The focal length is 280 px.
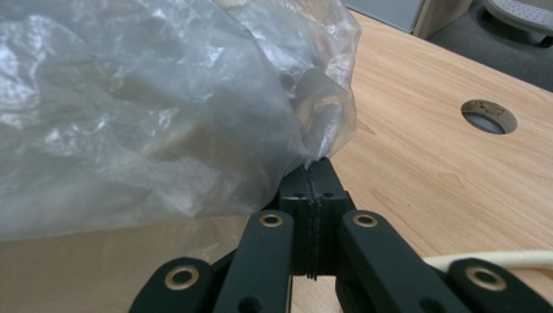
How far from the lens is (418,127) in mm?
269

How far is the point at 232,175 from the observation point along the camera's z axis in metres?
0.091

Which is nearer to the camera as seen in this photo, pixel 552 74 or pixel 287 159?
pixel 287 159

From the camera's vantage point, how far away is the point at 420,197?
22.1 centimetres

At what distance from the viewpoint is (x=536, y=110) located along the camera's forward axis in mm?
282

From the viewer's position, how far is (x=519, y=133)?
10.32 inches

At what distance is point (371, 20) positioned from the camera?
0.400 metres

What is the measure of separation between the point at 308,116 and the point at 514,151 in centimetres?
24.2

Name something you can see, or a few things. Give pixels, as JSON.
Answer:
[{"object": "bag", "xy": [149, 110]}]

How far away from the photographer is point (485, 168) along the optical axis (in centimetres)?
23.7

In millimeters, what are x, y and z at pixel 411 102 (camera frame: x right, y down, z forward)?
(140, -55, 291)

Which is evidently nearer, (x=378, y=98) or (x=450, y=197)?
(x=450, y=197)

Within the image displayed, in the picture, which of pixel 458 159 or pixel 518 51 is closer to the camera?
pixel 458 159

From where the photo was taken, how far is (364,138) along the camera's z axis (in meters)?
0.260

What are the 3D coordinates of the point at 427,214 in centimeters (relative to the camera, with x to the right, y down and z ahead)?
(11.4, 4.4, 21.2)

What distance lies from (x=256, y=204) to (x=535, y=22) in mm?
1915

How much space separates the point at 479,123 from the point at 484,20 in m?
1.768

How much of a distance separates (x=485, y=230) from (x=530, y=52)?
1.681m
